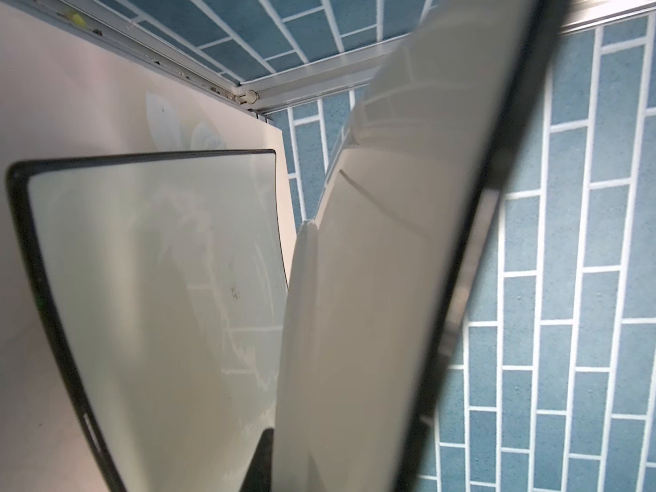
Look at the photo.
<question>Less than 0.04 meters from the camera: is that where the surface at (29, 428) is?</question>
<answer>no</answer>
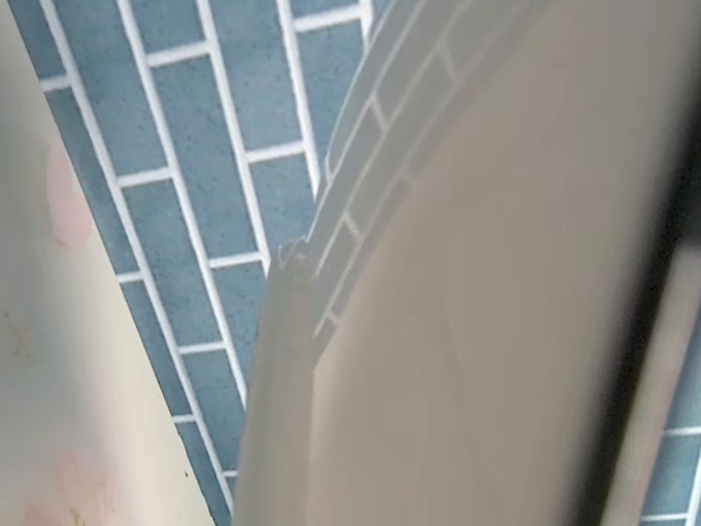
<question>Less than 0.28 meters from the camera: is that where the surface at (241, 278) is?</question>
<answer>no</answer>
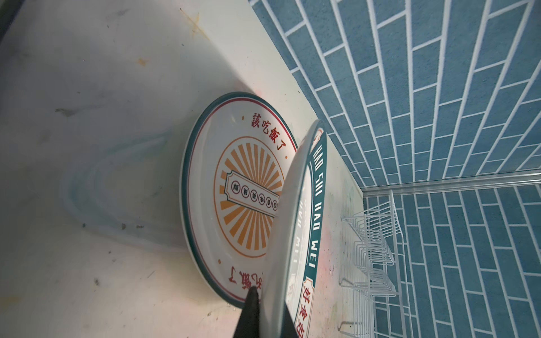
<question>Less than 0.2 meters from the camera: is that where the surface at (93, 176) is?</question>
<answer>yes</answer>
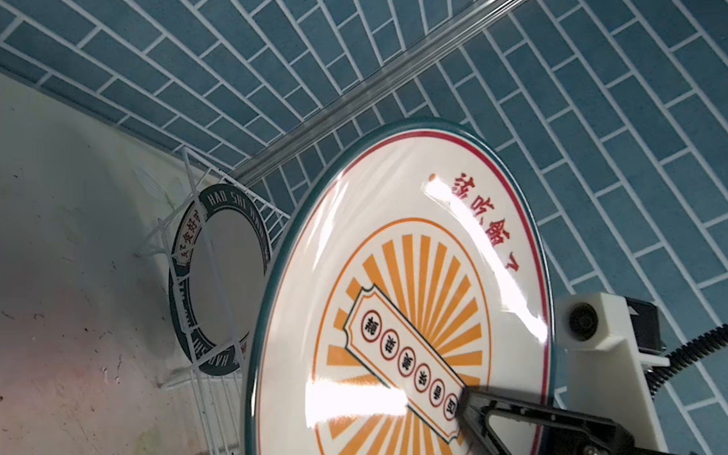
<question>Less than 0.3 meters from the camera: is that where the surface at (267, 392) is?</question>
<answer>yes</answer>
